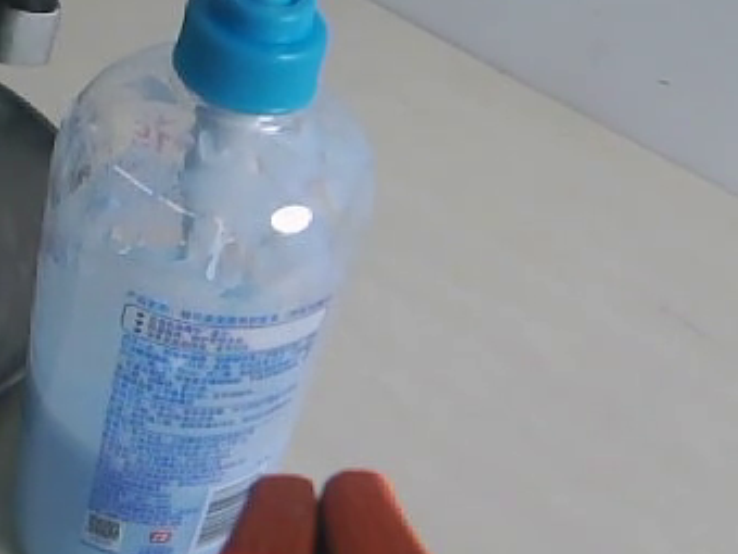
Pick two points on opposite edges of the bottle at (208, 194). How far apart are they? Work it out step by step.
True span ~ 8.1 cm
Edges: (56, 140), (355, 246)
Span in pixels = sqrt((355 - 56)**2 + (246 - 140)**2) = 317 px
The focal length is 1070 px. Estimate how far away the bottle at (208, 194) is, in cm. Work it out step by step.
Depth = focal length * true span / span in pixels = 1070 * 8.1 / 317 = 27.3 cm
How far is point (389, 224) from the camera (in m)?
0.543
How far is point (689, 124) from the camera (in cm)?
63.3
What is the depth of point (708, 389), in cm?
51.1
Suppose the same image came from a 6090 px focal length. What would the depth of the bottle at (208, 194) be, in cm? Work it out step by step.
Depth = focal length * true span / span in pixels = 6090 * 8.1 / 317 = 155.6 cm
